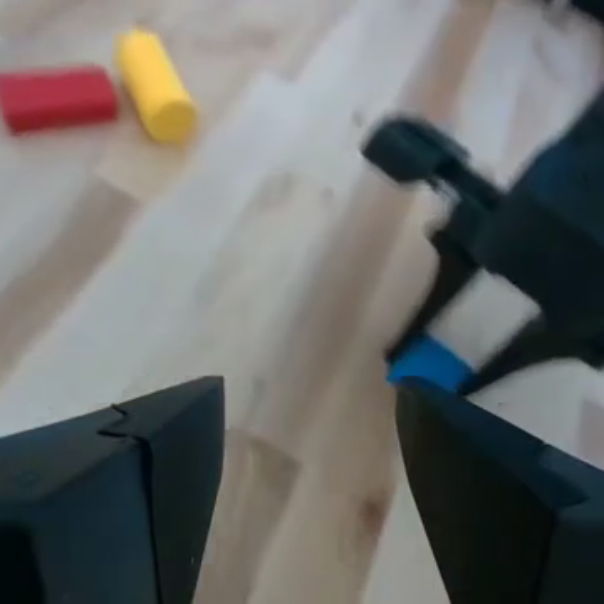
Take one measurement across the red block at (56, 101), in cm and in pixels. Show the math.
Physical size ~ 3.1 cm
Edges: (53, 71), (59, 126)
Apparent size = sqrt((59 - 53)**2 + (126 - 71)**2) = 55 px
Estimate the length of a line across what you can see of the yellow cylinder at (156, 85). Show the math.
Physical size ~ 2.7 cm
Edges: (133, 97), (177, 75)
Apparent size = sqrt((177 - 133)**2 + (97 - 75)**2) = 49 px
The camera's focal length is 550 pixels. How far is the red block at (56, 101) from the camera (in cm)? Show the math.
Depth = focal length * physical size / apparent size = 550 * 3.1 / 55 = 31.0 cm
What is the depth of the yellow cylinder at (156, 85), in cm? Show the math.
Depth = focal length * physical size / apparent size = 550 * 2.7 / 49 = 30.3 cm
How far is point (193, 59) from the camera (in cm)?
35.4
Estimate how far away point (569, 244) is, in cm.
17.0
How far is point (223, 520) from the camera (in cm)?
22.2
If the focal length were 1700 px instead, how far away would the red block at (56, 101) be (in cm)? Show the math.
Depth = focal length * physical size / apparent size = 1700 * 3.1 / 55 = 95.8 cm
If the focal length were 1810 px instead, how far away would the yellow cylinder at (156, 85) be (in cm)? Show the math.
Depth = focal length * physical size / apparent size = 1810 * 2.7 / 49 = 99.7 cm
